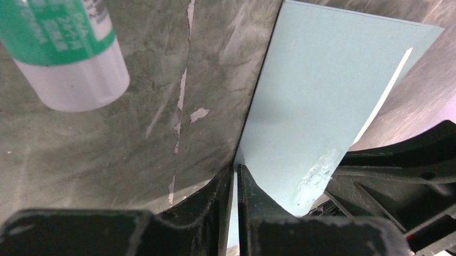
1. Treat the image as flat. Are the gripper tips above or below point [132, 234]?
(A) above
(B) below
(A) above
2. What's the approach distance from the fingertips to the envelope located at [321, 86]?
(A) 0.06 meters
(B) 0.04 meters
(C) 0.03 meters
(C) 0.03 meters
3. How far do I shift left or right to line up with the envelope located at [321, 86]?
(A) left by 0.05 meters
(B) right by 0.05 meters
(B) right by 0.05 meters
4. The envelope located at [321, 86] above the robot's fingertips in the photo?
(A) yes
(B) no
(A) yes
